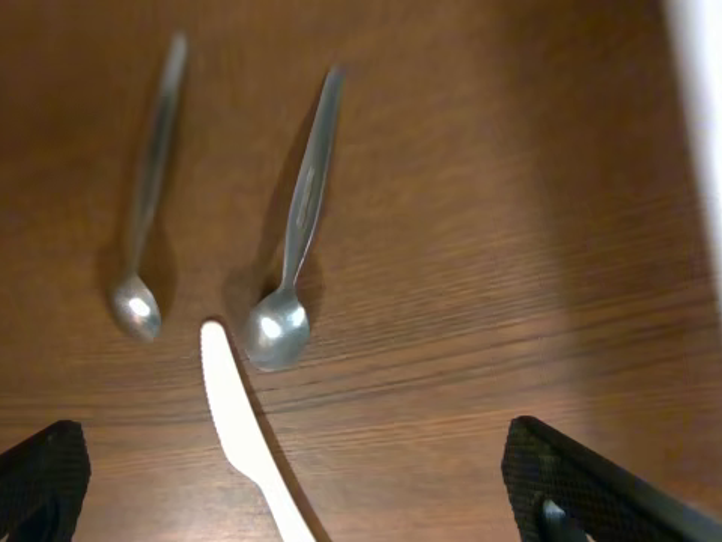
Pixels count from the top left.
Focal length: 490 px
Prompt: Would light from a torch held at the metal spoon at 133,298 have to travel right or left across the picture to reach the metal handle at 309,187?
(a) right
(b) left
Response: a

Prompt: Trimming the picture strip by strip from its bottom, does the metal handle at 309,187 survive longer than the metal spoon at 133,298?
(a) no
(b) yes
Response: b

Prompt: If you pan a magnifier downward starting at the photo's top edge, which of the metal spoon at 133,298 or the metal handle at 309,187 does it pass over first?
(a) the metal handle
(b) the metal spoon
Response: a

